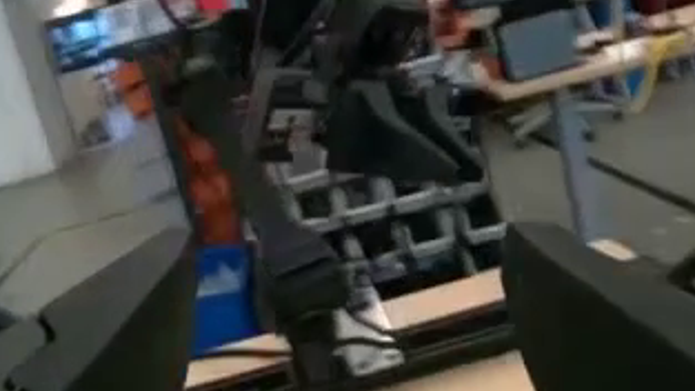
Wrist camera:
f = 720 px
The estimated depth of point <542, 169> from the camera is 364.5cm.
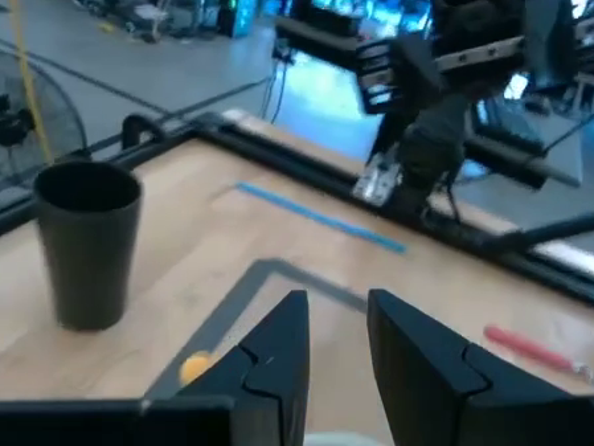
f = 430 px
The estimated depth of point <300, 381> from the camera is 7.8cm.
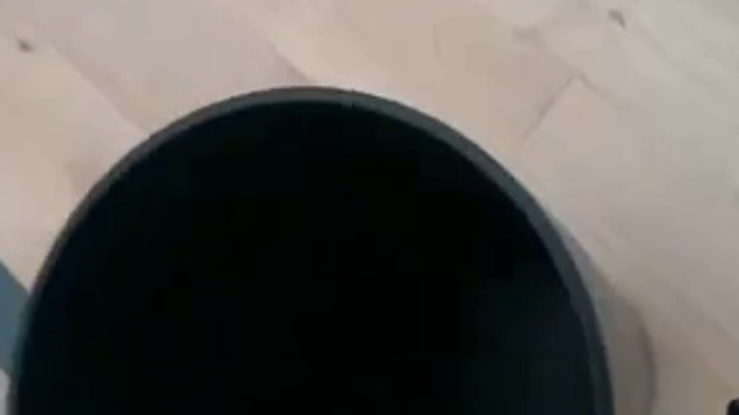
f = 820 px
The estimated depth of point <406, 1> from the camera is 24.9cm.
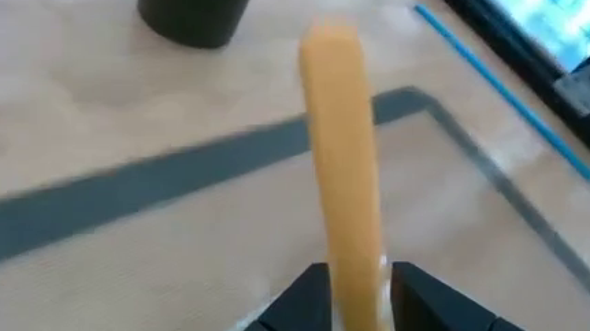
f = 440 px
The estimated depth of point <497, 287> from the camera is 26.0cm.
